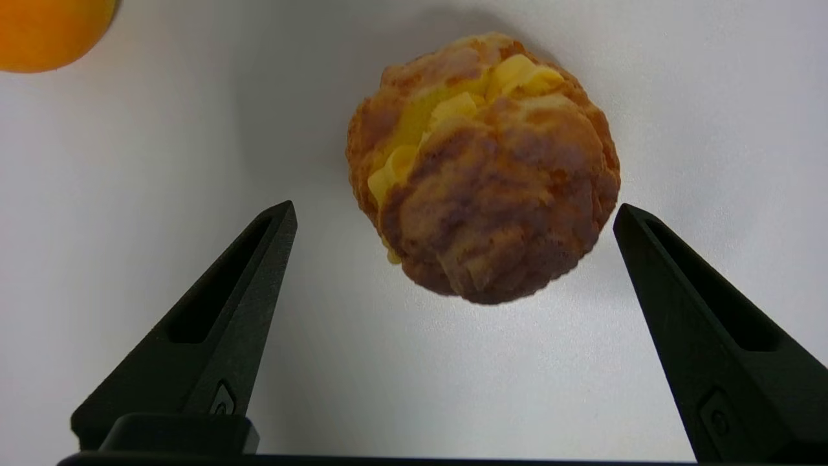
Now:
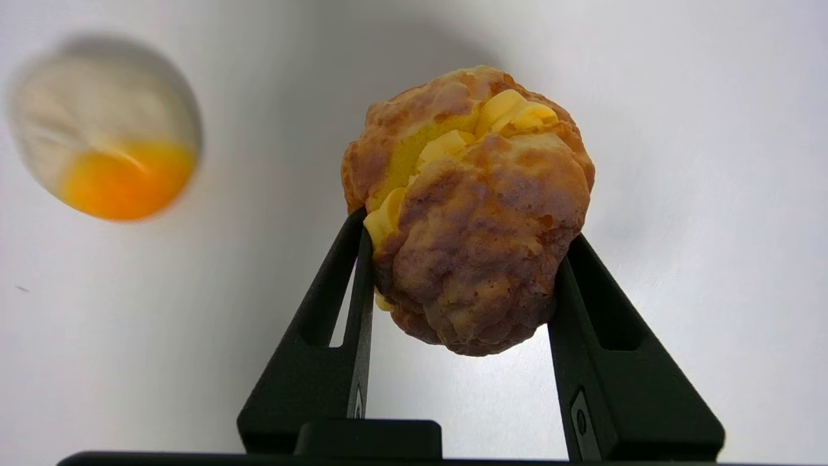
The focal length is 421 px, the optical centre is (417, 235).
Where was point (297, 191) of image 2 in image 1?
[265, 34]
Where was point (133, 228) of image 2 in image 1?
[50, 95]
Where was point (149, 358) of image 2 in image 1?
[101, 268]
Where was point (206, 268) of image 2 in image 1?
[154, 150]
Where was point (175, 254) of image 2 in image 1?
[112, 131]
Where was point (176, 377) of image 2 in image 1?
[137, 291]
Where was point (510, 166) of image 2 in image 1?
moved
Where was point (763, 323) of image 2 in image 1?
out of view
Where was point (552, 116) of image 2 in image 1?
moved
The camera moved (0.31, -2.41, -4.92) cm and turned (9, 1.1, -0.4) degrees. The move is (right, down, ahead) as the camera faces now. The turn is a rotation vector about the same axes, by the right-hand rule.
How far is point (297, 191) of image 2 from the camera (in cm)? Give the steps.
In image 1: (265, 34)
Lens distortion: small
With the camera's turn undone = (265, 34) rotated by (-9, -1.1, 0.4) degrees = (266, 108)
Disparity in y = 108 − 191 = -83 px
Pixels from centre = 108 − 235 = -127 px
Depth = (focal length × move down − pixels from centre × move ahead) / disparity = (421 × (-2.41) − (-127) × (-4.92)) / (-83) = (-1014.61 − 624.84) / (-83) = -1639.45 / (-83) = 19.8 cm
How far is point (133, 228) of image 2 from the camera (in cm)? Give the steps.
In image 1: (50, 95)
Lens distortion: small
With the camera's turn undone = (50, 95) rotated by (-9, -1.1, 0.4) degrees = (51, 161)
Disparity in x = 51 − 133 = -82 px
Pixels from centre = 51 − 417 = -366 px
Depth = (focal length × move right − pixels from centre × move ahead) / disparity = (421 × 0.31 − (-366) × (-4.92)) / (-82) = (130.51 − 1800.72) / (-82) = -1670.21 / (-82) = 20.4 cm
